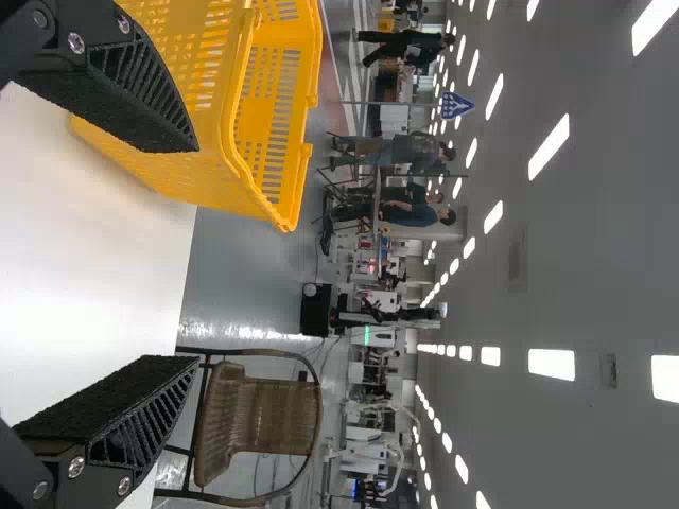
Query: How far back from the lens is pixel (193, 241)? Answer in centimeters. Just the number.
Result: 217.9
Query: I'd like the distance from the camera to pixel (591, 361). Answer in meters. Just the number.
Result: 3.494
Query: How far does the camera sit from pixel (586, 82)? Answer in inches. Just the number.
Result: 155.1
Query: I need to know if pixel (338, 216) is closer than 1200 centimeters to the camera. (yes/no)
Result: yes
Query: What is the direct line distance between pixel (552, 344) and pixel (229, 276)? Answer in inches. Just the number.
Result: 135.2
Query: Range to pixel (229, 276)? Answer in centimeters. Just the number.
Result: 265.8
